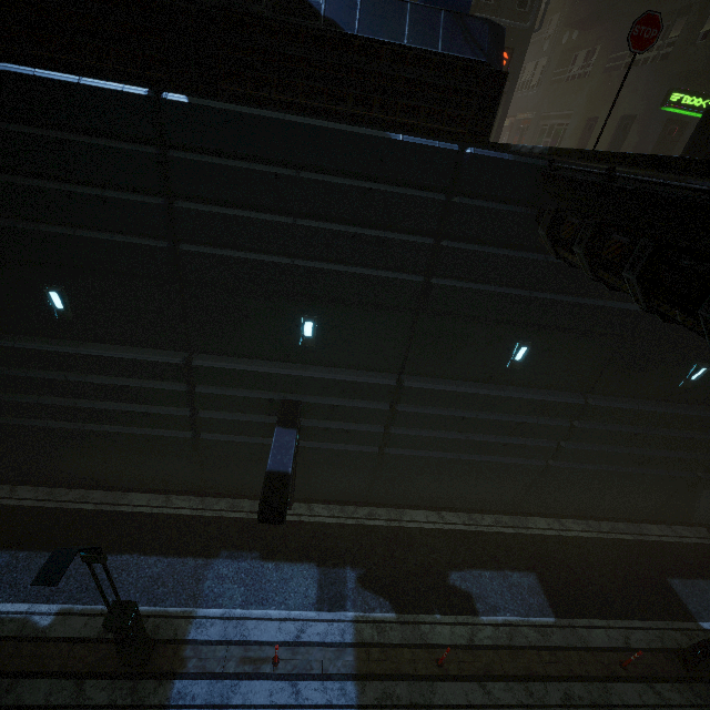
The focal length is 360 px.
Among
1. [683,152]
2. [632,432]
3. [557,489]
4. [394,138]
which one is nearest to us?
[394,138]

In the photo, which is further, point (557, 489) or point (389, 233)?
point (557, 489)

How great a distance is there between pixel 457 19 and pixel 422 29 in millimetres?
776

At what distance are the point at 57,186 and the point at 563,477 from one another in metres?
16.8

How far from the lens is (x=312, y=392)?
10391mm

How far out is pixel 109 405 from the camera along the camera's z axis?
34.3 ft

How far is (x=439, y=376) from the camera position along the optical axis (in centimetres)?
1052

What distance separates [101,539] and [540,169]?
51.5 feet

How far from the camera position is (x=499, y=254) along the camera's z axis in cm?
841

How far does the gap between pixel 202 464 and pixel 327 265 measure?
857 centimetres

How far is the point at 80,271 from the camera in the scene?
8469 mm

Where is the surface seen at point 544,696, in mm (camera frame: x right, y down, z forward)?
(5037, 9084, 9453)

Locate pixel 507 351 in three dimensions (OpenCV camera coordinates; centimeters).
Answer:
(435, -11, 1012)

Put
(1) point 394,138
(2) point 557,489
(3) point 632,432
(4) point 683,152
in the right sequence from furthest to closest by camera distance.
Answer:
(2) point 557,489
(3) point 632,432
(4) point 683,152
(1) point 394,138

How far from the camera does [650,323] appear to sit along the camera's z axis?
9562 mm

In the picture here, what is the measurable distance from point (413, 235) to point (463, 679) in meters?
11.6

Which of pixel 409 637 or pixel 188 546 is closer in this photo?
pixel 409 637

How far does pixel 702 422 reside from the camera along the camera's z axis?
1163cm

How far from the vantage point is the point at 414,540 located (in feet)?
41.4

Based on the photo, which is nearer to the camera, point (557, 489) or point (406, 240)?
point (406, 240)

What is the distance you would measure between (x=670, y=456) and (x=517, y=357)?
25.2ft

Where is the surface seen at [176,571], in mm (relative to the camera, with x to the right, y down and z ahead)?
(-5341, 6506, 10648)

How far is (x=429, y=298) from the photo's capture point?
8945 mm
